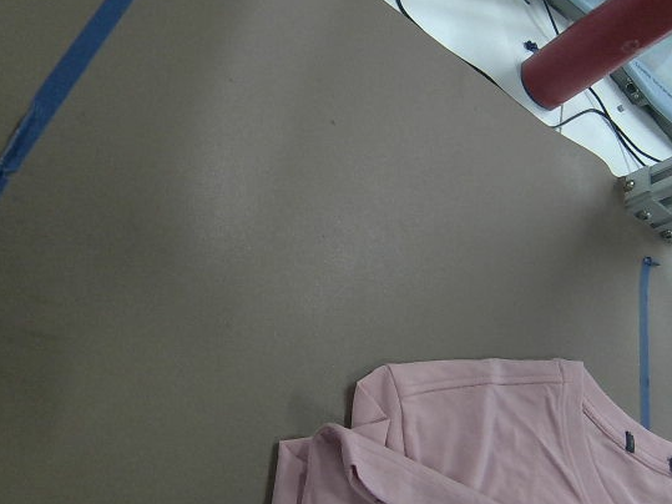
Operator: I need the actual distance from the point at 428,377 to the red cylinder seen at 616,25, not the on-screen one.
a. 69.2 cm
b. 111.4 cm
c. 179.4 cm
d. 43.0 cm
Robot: d.
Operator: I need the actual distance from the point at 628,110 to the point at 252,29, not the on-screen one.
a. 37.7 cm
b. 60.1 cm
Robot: b.
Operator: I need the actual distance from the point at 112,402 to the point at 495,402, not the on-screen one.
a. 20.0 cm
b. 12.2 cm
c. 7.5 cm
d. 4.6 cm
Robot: a.
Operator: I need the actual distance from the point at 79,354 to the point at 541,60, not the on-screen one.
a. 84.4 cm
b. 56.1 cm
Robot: b.
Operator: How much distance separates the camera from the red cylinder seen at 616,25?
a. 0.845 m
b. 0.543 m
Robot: b.
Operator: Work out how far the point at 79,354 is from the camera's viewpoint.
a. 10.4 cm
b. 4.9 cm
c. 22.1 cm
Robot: c.
